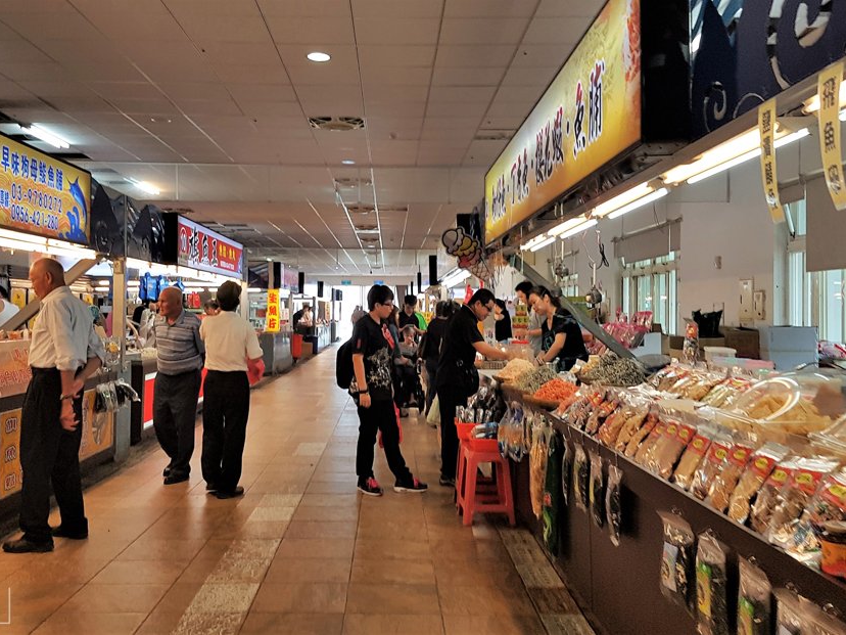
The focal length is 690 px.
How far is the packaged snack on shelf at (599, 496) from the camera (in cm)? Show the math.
Endpoints: (598, 456), (597, 525)
True size ≈ 28.7 cm
Apparent size = √((598 − 597)² + (525 − 456)²) = 69 px
Distance from the camera = focal length × true size ÷ apparent size = 690 × 28.7 ÷ 69 = 287.0 cm
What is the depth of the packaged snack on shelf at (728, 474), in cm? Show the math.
Endpoints: (742, 444), (713, 508)
True size ≈ 20.0 cm
Apparent size = √((742 − 713)² + (508 − 444)²) = 70 px
Distance from the camera = focal length × true size ÷ apparent size = 690 × 20.0 ÷ 70 = 197.1 cm
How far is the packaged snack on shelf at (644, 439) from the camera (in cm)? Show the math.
Endpoints: (657, 416), (629, 459)
True size ≈ 19.4 cm
Apparent size = √((657 − 629)² + (459 − 416)²) = 51 px
Distance from the camera = focal length × true size ÷ apparent size = 690 × 19.4 ÷ 51 = 262.5 cm
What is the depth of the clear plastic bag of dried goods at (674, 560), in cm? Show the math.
Endpoints: (676, 513), (677, 605)
True size ≈ 27.2 cm
Apparent size = √((677 − 676)² + (605 − 513)²) = 92 px
Distance from the camera = focal length × true size ÷ apparent size = 690 × 27.2 ÷ 92 = 204.0 cm
